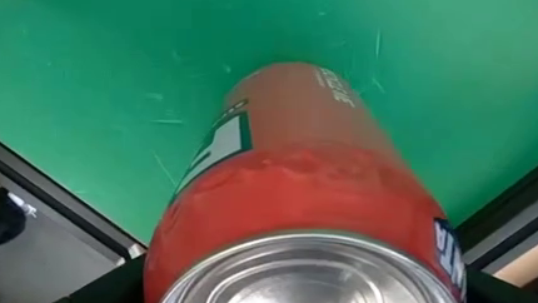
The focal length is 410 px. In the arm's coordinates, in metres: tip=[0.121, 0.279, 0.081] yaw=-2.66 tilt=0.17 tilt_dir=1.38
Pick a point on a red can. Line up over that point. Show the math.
Red can: pixel (308, 257)
Going straight down, the gripper lands at: (292, 265)
Gap right in the image ≈ 0.001 m
Gap up in the image ≈ 0.029 m
Image right, in the arm's axes = (cos(yaw), sin(yaw)) = (cos(-2.66), sin(-2.66)) = (-0.886, -0.463)
Image up, in the arm's axes = (-sin(yaw), cos(yaw)) = (0.463, -0.886)
Move = gap right × image right + gap up × image up = 0.001 × (-0.886, -0.463) + 0.029 × (0.463, -0.886) = (0.013, -0.026) m
Target = tip + move = (0.121, 0.279) + (0.013, -0.026) = (0.134, 0.253) m
Distance to move = √(0.013² + (-0.026)²) = 0.029 m
Already lined up (within 0.02 m)? 0.029 ≥ 0.02, so no
